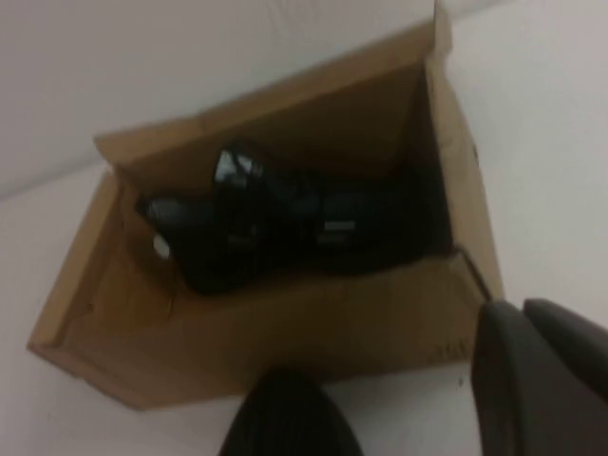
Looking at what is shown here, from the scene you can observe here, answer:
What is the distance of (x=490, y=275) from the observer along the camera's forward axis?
37.3 centimetres

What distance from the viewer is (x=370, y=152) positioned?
52.0 cm

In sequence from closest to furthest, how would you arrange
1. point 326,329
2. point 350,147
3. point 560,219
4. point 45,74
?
1. point 326,329
2. point 560,219
3. point 350,147
4. point 45,74

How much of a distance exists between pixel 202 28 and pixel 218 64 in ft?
0.177

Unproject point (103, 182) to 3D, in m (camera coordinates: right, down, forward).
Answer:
(-0.184, -0.049, 0.549)

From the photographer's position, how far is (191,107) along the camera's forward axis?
81.3 centimetres

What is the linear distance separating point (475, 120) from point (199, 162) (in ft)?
0.894

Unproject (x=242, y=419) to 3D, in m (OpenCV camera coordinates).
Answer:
(-0.038, 0.131, 0.405)

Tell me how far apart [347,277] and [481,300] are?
0.174m

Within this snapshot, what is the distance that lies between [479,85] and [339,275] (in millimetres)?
262

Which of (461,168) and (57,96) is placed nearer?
(461,168)

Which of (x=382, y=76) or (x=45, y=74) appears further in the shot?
(x=45, y=74)

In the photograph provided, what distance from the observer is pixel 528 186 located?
0.478 m

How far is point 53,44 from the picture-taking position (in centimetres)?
72.7

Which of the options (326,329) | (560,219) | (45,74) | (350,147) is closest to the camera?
(326,329)

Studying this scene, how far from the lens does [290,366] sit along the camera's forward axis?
0.419m

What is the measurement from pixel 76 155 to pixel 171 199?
447 mm

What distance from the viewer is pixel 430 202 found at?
17.86 inches

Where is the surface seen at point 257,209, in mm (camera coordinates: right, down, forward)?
(-32, -21, 485)

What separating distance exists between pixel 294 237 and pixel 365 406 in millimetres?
153

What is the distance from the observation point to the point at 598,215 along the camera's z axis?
430 millimetres

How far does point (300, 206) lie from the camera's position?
1.555ft
